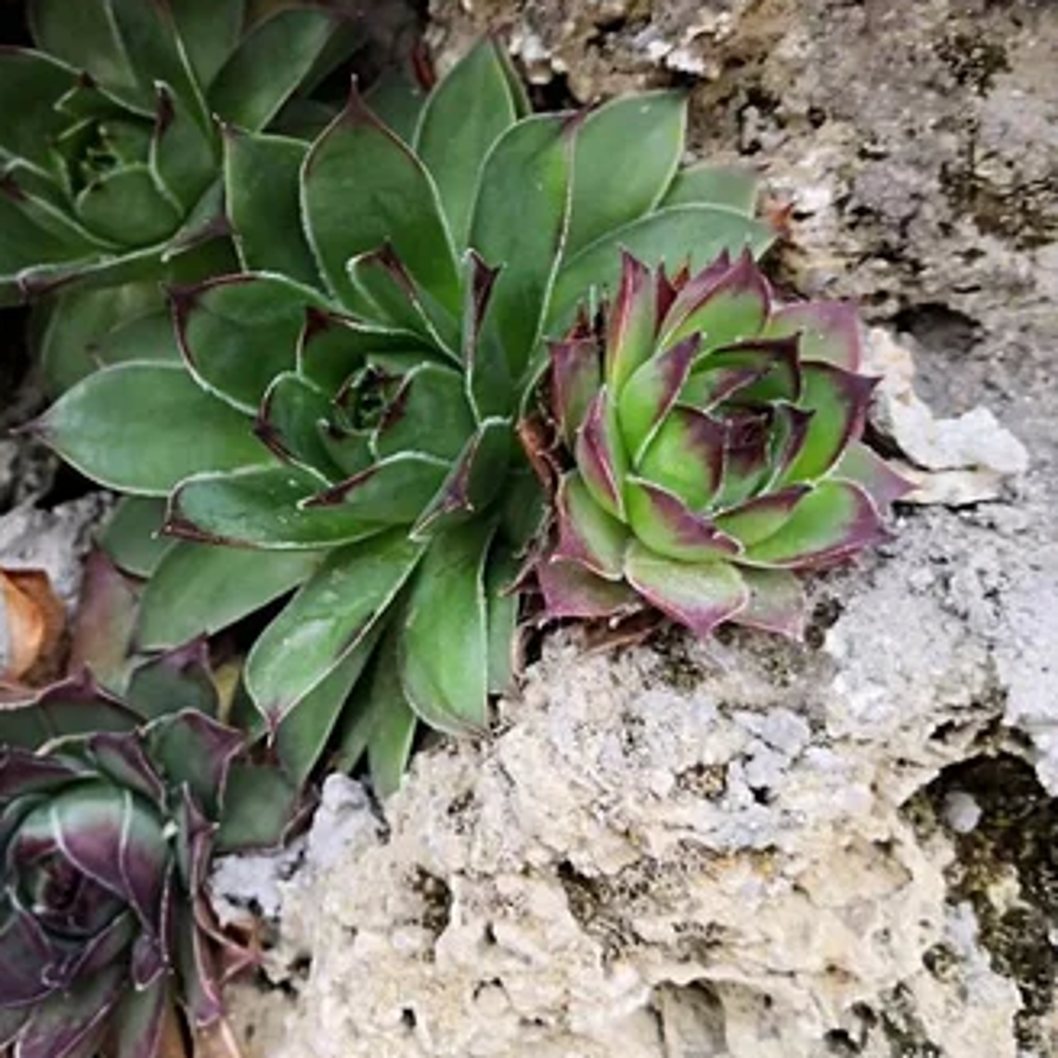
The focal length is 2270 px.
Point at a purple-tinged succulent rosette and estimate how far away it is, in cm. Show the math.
Position in the image: (708, 453)
Opposite edges: (649, 608), (769, 285)
Size in the image = √((769 - 649)² + (608 - 285)²) = 345 px
Physical size ≈ 4.6 cm
Distance from the camera = focal length × physical size / size in the image = 2270 × 4.6 / 345 = 30.3 cm
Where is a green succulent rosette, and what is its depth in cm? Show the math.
Position in the image: (379, 398)
Opposite edges: (249, 708), (540, 120)
Size in the image = √((540 - 249)² + (708 - 120)²) = 656 px
Physical size ≈ 9.5 cm
Distance from the camera = focal length × physical size / size in the image = 2270 × 9.5 / 656 = 32.9 cm
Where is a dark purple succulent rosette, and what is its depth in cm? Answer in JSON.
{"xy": [75, 888], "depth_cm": 33.9}
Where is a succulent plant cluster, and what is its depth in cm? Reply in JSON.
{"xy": [288, 498], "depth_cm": 33.2}
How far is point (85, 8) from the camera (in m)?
0.369
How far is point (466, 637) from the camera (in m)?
0.315
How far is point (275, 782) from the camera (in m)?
0.338
